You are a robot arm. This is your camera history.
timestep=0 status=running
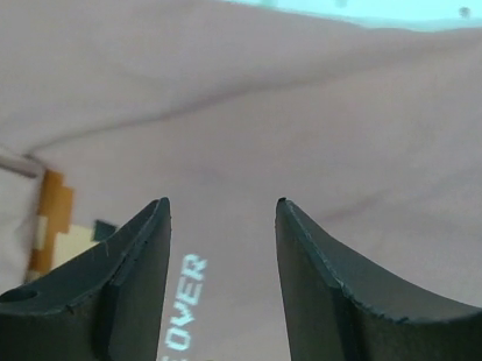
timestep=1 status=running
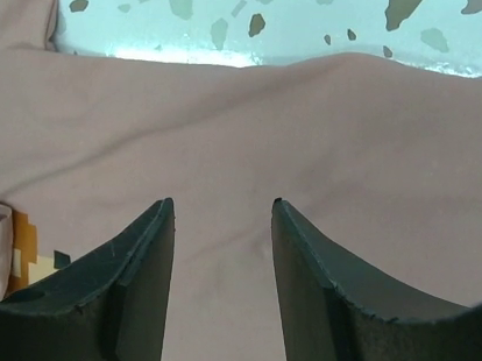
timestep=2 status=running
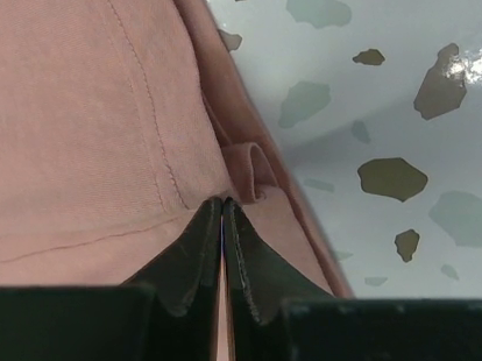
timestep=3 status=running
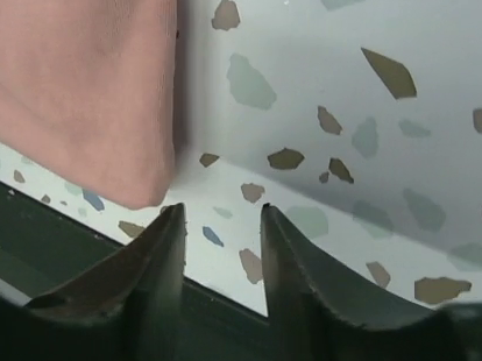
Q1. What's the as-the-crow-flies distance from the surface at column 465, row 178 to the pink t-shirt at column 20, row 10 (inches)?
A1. 5.7 inches

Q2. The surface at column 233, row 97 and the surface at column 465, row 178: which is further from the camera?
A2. the surface at column 233, row 97

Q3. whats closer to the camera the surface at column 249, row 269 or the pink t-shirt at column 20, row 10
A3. the pink t-shirt at column 20, row 10

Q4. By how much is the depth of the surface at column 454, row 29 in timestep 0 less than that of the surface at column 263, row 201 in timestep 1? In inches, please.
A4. 1.3 inches

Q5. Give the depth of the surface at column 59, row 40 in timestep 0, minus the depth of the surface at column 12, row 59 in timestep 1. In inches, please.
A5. -2.0 inches

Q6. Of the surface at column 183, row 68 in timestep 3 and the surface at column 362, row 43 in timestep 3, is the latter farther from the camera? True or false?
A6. false

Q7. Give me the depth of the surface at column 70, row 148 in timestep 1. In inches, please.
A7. 11.4 inches

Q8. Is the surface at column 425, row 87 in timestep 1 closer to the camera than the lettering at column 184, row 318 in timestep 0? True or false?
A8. true

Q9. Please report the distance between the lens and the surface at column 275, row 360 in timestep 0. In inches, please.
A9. 10.2 inches

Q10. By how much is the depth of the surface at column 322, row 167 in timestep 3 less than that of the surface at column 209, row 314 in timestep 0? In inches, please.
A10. 4.3 inches

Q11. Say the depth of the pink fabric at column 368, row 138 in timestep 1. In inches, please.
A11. 9.2 inches

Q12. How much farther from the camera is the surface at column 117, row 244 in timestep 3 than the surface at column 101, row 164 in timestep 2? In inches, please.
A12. 2.8 inches

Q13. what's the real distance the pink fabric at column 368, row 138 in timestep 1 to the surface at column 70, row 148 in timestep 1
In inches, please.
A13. 7.2 inches

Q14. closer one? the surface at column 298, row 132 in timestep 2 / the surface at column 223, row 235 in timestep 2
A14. the surface at column 223, row 235 in timestep 2

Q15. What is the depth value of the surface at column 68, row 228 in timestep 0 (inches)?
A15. 10.2 inches

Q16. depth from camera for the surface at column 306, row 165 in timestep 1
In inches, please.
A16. 9.7 inches

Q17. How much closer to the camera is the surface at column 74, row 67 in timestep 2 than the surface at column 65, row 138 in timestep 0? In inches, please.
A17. 3.5 inches

